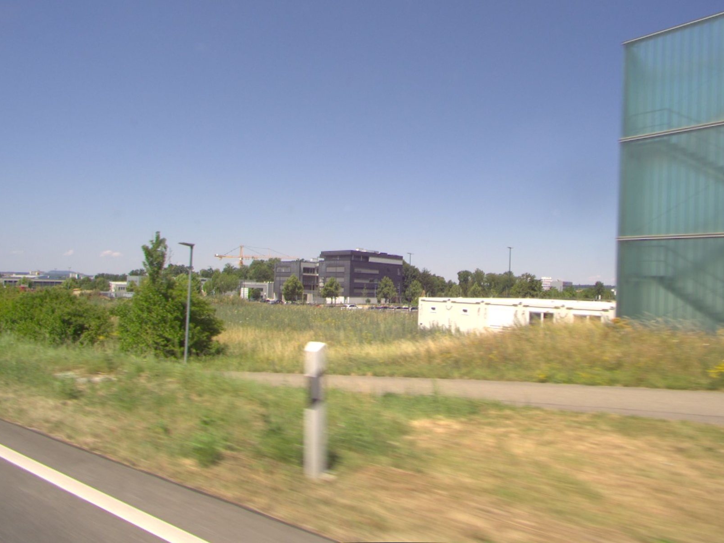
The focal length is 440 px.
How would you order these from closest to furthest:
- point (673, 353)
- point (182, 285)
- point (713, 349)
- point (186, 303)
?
point (713, 349), point (673, 353), point (186, 303), point (182, 285)

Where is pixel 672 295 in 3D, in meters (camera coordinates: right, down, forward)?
(10.40, 0.77, 14.21)

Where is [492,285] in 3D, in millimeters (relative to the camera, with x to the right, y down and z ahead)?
(22760, 2321, 75874)

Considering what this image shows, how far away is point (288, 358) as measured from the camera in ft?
60.4

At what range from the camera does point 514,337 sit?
14.6 metres

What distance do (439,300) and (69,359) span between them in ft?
95.9

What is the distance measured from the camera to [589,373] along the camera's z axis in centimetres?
1122

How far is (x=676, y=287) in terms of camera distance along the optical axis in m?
14.1

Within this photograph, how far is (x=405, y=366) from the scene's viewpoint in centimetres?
1489

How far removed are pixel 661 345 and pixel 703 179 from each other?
18.0ft

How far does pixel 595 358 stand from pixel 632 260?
5.19 meters

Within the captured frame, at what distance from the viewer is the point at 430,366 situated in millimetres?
14247

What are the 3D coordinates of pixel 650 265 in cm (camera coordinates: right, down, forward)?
(996, -20, 1474)

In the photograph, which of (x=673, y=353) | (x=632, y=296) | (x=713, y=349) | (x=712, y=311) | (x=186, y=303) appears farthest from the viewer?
(x=186, y=303)

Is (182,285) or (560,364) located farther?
(182,285)

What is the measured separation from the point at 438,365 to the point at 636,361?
5.57 metres

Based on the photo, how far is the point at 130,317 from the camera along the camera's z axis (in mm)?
22544

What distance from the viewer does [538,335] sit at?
51.1 feet

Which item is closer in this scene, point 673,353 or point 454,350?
point 673,353

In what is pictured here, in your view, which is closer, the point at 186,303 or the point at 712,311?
the point at 712,311

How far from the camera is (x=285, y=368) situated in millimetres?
16559

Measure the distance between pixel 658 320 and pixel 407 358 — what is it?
8.51 meters

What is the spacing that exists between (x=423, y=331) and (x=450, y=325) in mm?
3734
